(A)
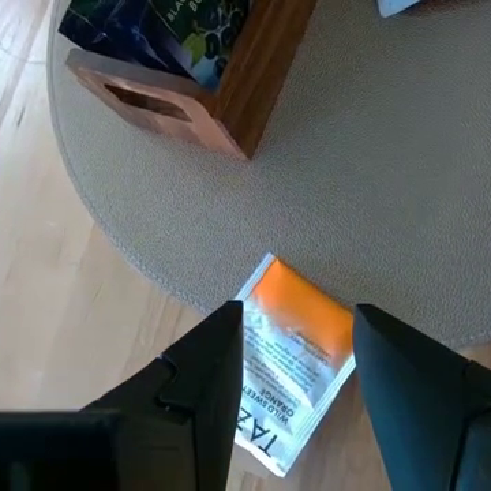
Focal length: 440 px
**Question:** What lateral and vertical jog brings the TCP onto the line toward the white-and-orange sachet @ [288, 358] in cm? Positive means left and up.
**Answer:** [0.0, -6.2]

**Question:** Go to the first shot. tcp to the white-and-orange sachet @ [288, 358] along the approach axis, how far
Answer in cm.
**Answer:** 7.9

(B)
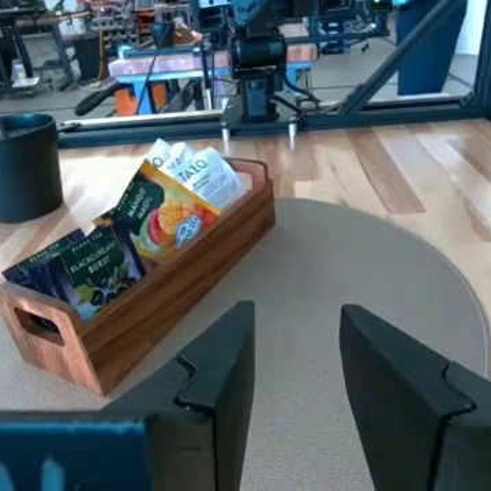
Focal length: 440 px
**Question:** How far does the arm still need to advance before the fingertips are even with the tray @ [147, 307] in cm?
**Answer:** 17.8

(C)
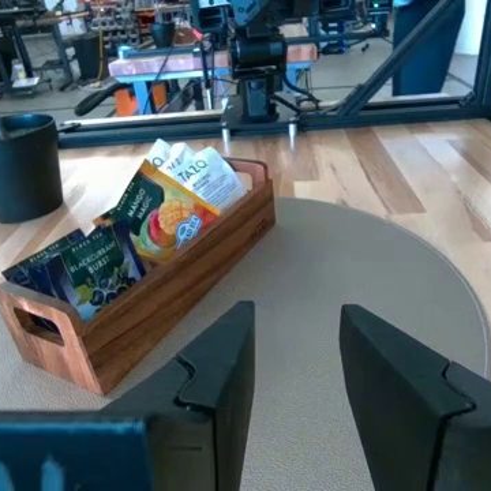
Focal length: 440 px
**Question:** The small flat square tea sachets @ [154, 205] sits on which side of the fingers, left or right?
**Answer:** left

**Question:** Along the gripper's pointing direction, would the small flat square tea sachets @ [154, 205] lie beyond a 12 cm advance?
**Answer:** Yes.

